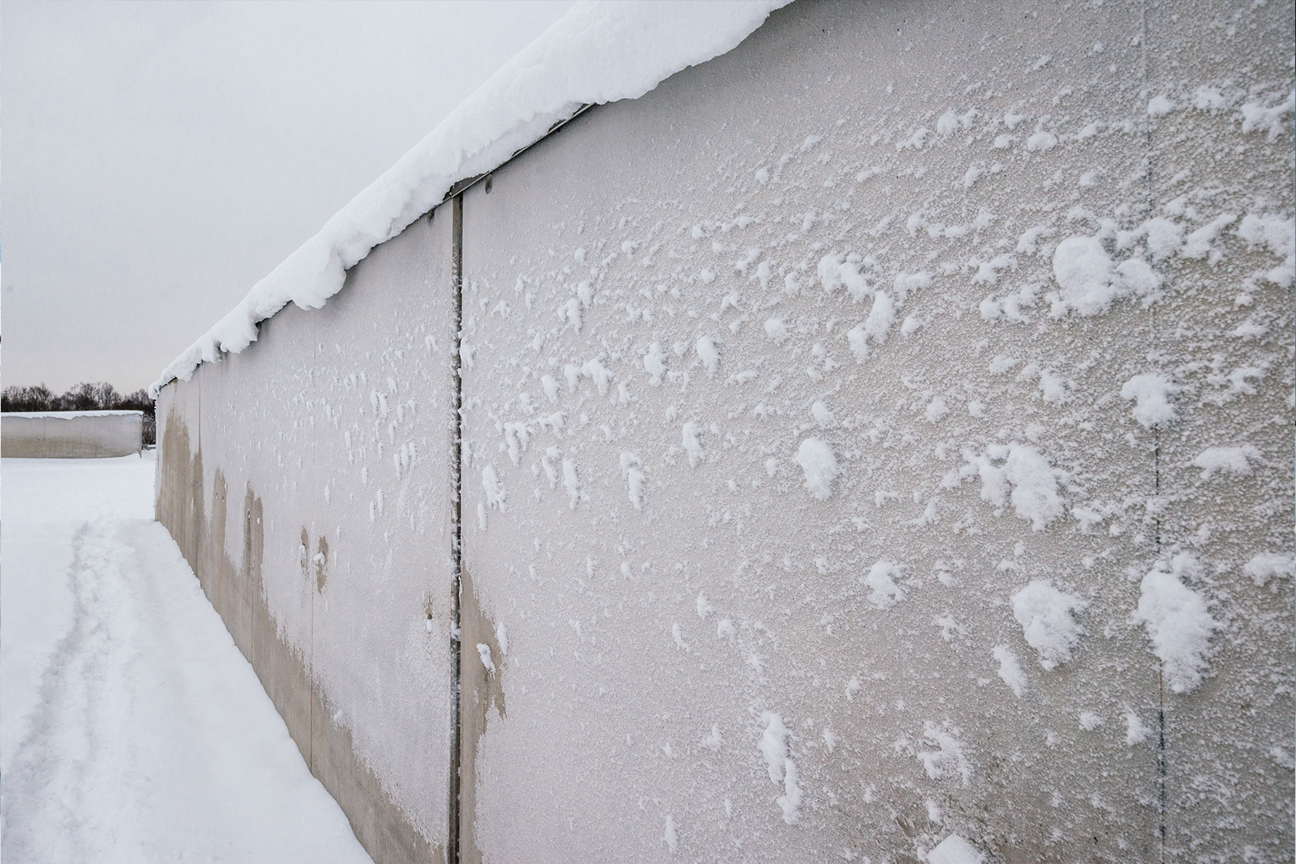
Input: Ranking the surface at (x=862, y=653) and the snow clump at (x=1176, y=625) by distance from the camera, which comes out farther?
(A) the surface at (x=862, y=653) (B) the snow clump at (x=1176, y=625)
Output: A
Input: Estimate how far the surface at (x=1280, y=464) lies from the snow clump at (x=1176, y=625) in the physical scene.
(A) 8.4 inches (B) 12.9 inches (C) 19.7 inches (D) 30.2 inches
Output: A
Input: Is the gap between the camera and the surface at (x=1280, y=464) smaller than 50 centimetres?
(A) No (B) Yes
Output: A
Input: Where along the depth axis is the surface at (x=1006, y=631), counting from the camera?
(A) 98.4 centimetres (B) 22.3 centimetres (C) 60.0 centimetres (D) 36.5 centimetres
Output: A
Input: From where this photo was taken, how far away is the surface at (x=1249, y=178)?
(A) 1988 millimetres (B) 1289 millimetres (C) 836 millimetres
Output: C
